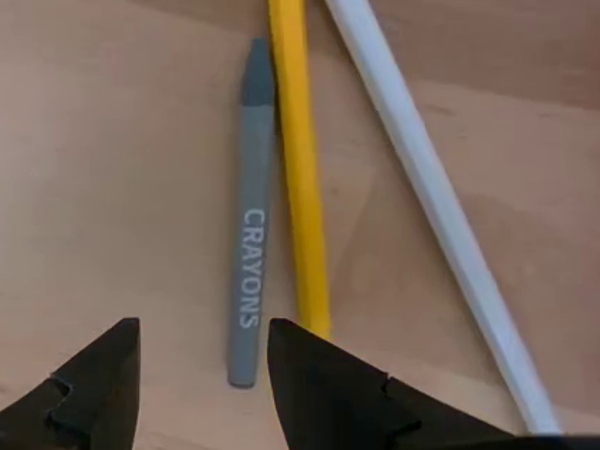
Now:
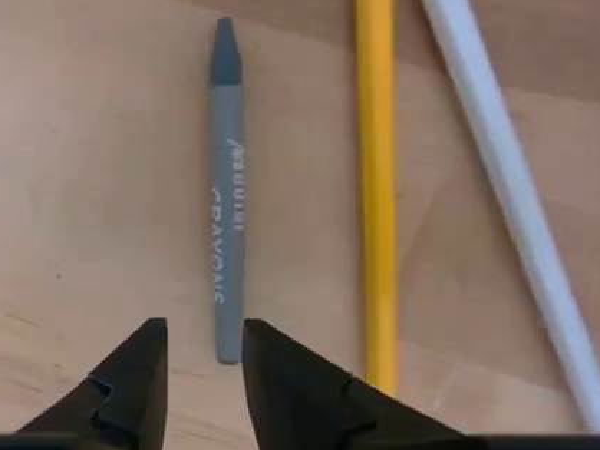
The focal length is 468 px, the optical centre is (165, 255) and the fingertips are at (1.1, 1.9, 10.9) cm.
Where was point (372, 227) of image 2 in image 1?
[300, 229]
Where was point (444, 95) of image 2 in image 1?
[356, 92]
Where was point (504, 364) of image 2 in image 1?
[445, 363]
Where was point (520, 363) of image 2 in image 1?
[458, 361]
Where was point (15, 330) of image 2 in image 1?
out of view
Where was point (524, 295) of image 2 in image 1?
[455, 295]
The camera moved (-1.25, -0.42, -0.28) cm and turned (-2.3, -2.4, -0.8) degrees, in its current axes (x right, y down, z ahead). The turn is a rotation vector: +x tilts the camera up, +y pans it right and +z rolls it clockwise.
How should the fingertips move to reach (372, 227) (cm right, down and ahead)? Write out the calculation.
In image 1: (300, 229)
Lens distortion: small
Without the rotation = (300, 229) rotated by (2.3, 2.4, 0.8) degrees = (322, 212)
Disparity in x = 322 − 372 = -50 px
Pixels from centre = 322 − 165 = 157 px
Depth = (focal length × move right − pixels from centre × move ahead) ÷ disparity = (468 × (-1.25) − 157 × (-0.28)) ÷ (-50) = (-585 − (-43.96)) ÷ (-50) = -541.04 ÷ (-50) = 10.8 cm
Right of the camera = (x − centre x) × depth ÷ focal length = (372 − 165) × 10.8 ÷ 468 = 4.8 cm
Down from the camera = (y − centre y) × depth ÷ focal length = (227 − 255) × 10.8 ÷ 468 = -0.6 cm
Offset = (right, down, depth) − fingertips = (4.8, -0.6, 10.8) − (1.1, 1.9, 10.9) = (3.7, -2.5, -0.1) cm
If I closed now, would that point be between the fingertips? no
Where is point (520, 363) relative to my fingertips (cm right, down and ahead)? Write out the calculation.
In image 1: (458, 361)
Lens distortion: small
Without the rotation = (458, 361) rotated by (2.3, 2.4, 0.8) degrees = (482, 348)
Disparity in x = 482 − 520 = -38 px
Pixels from centre = 482 − 165 = 317 px
Depth = (focal length × move right − pixels from centre × move ahead) ÷ disparity = (468 × (-1.25) − 317 × (-0.28)) ÷ (-38) = (-585 − (-88.76)) ÷ (-38) = -496.24 ÷ (-38) = 13.1 cm
Right of the camera ≈ 10.1 cm
Down from the camera ≈ 3.1 cm
Offset = (right, down, depth) − fingertips = (10.1, 3.1, 13.1) − (1.1, 1.9, 10.9) = (9.0, 1.2, 2.2) cm
If I closed now, would that point be between the fingertips? no
